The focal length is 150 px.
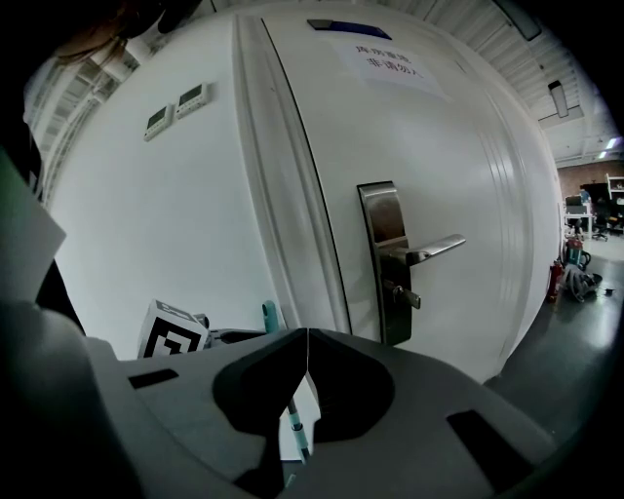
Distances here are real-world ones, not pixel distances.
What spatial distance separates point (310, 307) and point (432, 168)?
1.199 ft

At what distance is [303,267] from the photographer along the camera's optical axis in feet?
0.743

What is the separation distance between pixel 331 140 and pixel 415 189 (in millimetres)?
180

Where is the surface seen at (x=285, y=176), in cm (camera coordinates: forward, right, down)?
(21.3, -4.2, -11.6)

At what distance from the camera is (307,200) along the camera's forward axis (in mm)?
227

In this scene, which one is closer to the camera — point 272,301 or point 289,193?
point 289,193

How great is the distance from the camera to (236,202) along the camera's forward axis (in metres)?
0.227

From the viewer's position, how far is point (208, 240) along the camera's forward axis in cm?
22.9

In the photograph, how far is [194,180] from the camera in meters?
0.217

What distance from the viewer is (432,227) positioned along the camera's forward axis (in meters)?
0.243

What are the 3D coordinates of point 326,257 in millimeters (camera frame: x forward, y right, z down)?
(241, 23, 11)

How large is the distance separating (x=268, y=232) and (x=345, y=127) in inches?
9.24

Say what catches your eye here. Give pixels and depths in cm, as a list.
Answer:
- door (419, 147): 22.6 cm

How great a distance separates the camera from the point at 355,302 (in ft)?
0.834

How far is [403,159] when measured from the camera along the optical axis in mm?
228

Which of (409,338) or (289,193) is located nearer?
(289,193)

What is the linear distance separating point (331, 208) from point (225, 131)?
0.252 metres
